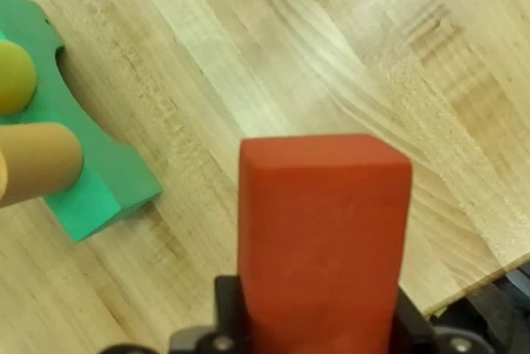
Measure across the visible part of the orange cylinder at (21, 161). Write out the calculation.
Physical size ≈ 3.6 cm
Endpoints: (19, 125), (24, 201)
Size in pixels = √((24 − 19)² + (201 − 125)²) = 76 px
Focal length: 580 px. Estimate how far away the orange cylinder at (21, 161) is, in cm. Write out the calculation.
Distance from the camera = focal length × physical size ÷ size in pixels = 580 × 3.6 ÷ 76 = 27.5 cm
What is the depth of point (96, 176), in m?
0.321
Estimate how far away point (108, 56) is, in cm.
38.3
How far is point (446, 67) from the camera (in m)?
0.334
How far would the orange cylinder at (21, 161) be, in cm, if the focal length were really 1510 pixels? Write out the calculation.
Distance from the camera = focal length × physical size ÷ size in pixels = 1510 × 3.6 ÷ 76 = 71.5 cm
